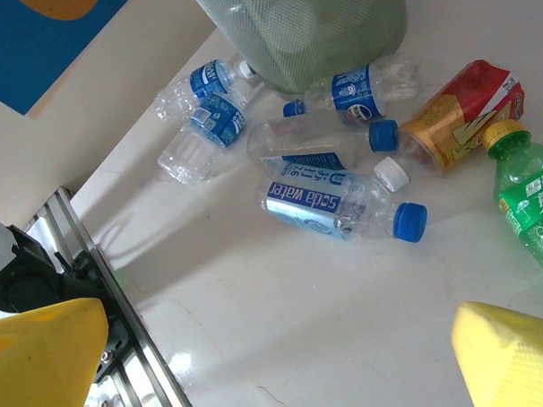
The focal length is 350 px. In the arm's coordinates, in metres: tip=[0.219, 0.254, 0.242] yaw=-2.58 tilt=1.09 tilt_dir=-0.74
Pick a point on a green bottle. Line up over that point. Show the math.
Green bottle: pixel (530, 167)
Going straight down, the gripper lands at: (413, 379)
Offset right in the image ≈ 0.112 m
Offset up in the image ≈ 0.128 m
Image right, in the arm's axes = (cos(yaw), sin(yaw)) = (cos(-2.58), sin(-2.58)) = (-0.846, -0.533)
Image up, in the arm's axes = (-sin(yaw), cos(yaw)) = (0.533, -0.846)
Move = offset right * image right + offset up * image up = 0.112 * (-0.846, -0.533) + 0.128 * (0.533, -0.846) = (-0.027, -0.168) m
Target = tip + move = (0.219, 0.254) + (-0.027, -0.168) = (0.192, 0.086) m
Distance to move = sqrt((-0.027)^2 + (-0.168)^2) = 0.170 m
Lined up to begin with (within 0.02 m)? 0.170 >= 0.02, so no
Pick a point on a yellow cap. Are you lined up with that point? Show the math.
Yellow cap: pixel (500, 129)
Going straight down, the gripper lands at: (413, 379)
Offset right in the image ≈ 0.106 m
Offset up in the image ≈ 0.173 m
Image right, in the arm's axes = (cos(yaw), sin(yaw)) = (cos(-2.58), sin(-2.58)) = (-0.846, -0.533)
Image up, in the arm's axes = (-sin(yaw), cos(yaw)) = (0.533, -0.846)
Move = offset right * image right + offset up * image up = 0.106 * (-0.846, -0.533) + 0.173 * (0.533, -0.846) = (0.003, -0.203) m
Target = tip + move = (0.219, 0.254) + (0.003, -0.203) = (0.222, 0.051) m
Distance to move = sqrt(0.003^2 + (-0.203)^2) = 0.203 m
Lined up (within 0.02 m)? 0.203 >= 0.02, so no
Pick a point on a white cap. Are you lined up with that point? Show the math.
White cap: pixel (388, 169)
Going straight down, the gripper lands at: (413, 379)
Offset right in the image ≈ 0.016 m, ignoring height (the point only appears left of the landing spot because of the viewpoint)
Offset up in the image ≈ 0.164 m
Image right, in the arm's axes = (cos(yaw), sin(yaw)) = (cos(-2.58), sin(-2.58)) = (-0.846, -0.533)
Image up, in the arm's axes = (-sin(yaw), cos(yaw)) = (0.533, -0.846)
Move = offset right * image right + offset up * image up = 0.016 * (-0.846, -0.533) + 0.164 * (0.533, -0.846) = (0.074, -0.147) m
Target = tip + move = (0.219, 0.254) + (0.074, -0.147) = (0.293, 0.107) m
Distance to move = sqrt(0.074^2 + (-0.147)^2) = 0.165 m
Lined up (within 0.02 m)? 0.165 >= 0.02, so no
